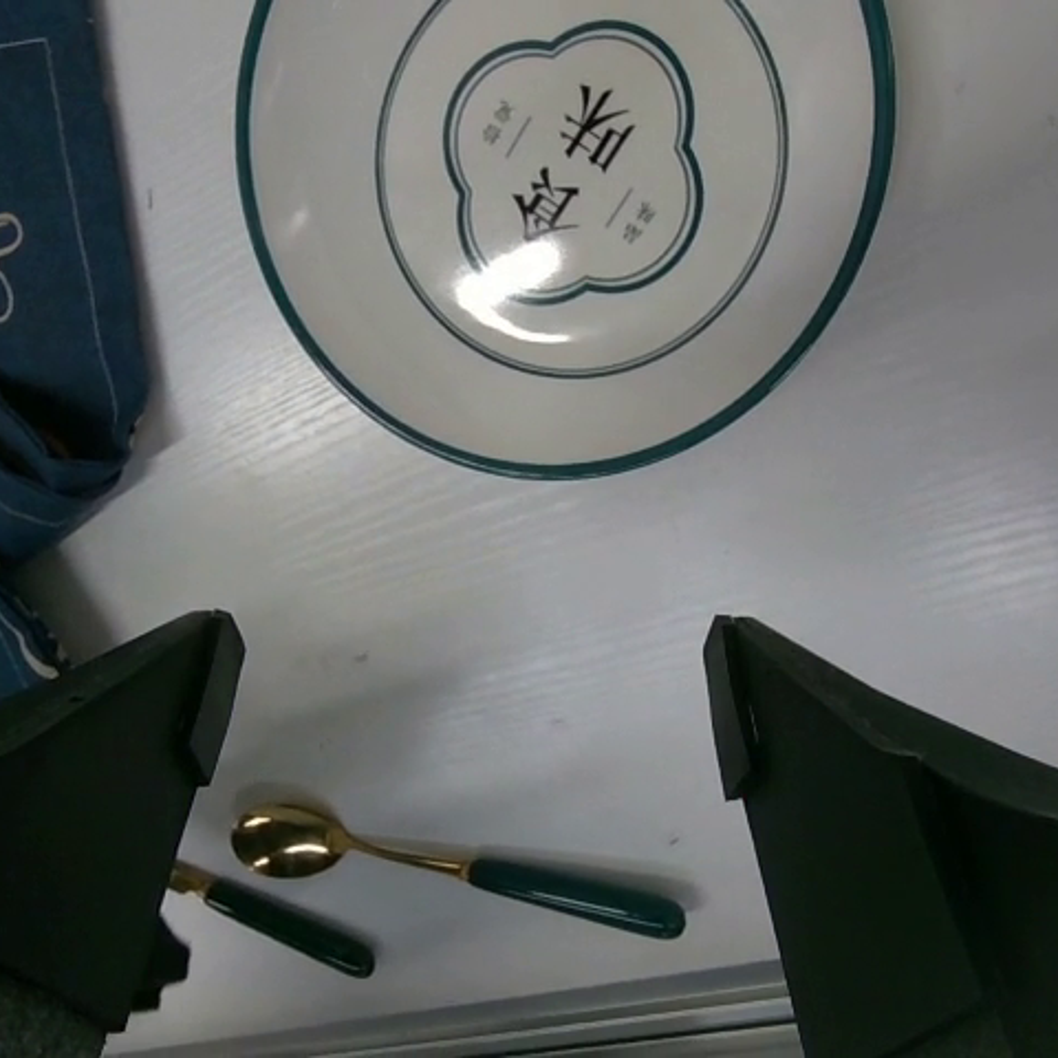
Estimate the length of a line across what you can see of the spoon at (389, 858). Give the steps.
Real size: about 18.1 cm
Edges: (232, 833), (678, 904)
Size in the image = sqrt((678 - 232)^2 + (904 - 833)^2) = 452 px
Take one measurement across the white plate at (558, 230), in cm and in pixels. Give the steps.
Real size: about 17.5 cm
Edges: (254, 238), (869, 238)
Size in the image = 869 - 254 = 615 px
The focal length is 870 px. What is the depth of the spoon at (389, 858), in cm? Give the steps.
Depth = focal length * real size / size in the image = 870 * 18.1 / 452 = 34.8 cm
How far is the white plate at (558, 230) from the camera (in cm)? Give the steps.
Depth = focal length * real size / size in the image = 870 * 17.5 / 615 = 24.8 cm
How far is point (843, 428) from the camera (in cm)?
25.3
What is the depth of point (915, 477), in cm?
25.2
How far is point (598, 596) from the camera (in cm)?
29.1
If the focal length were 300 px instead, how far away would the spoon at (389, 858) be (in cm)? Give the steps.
Depth = focal length * real size / size in the image = 300 * 18.1 / 452 = 12.0 cm
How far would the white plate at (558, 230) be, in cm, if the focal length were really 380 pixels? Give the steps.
Depth = focal length * real size / size in the image = 380 * 17.5 / 615 = 10.8 cm
